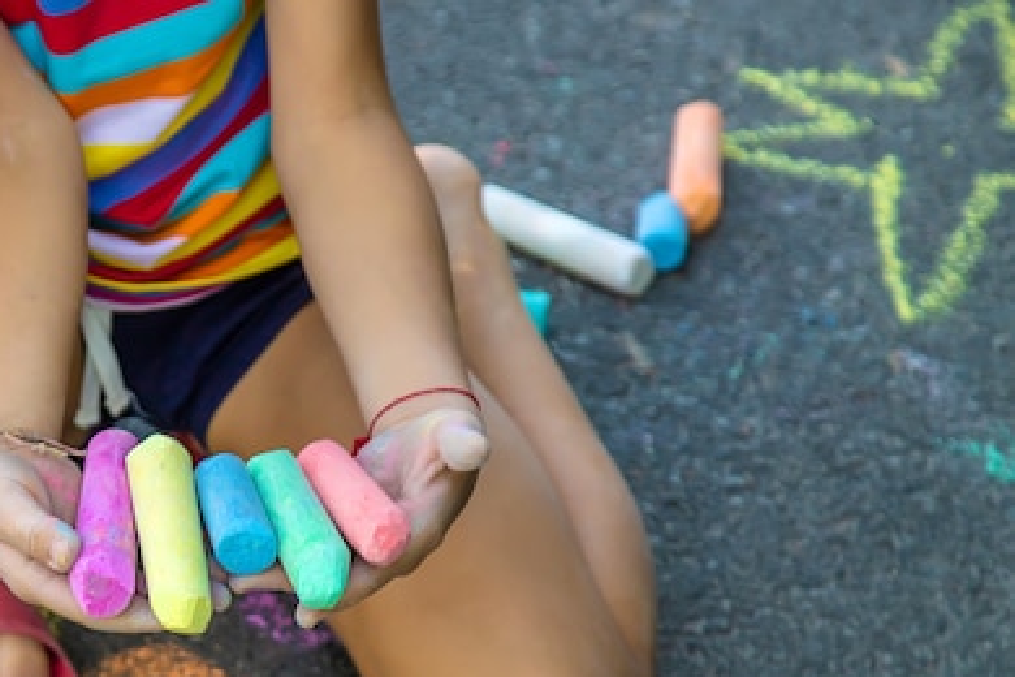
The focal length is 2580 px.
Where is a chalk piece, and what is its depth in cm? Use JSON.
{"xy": [170, 535], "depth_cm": 96.1}
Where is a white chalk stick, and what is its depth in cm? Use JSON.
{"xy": [568, 243], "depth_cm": 141.2}
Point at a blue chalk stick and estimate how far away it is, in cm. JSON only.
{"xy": [235, 516], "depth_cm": 96.1}
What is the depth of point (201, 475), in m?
0.996
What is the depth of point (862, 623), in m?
1.223
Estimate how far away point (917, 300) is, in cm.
139.3
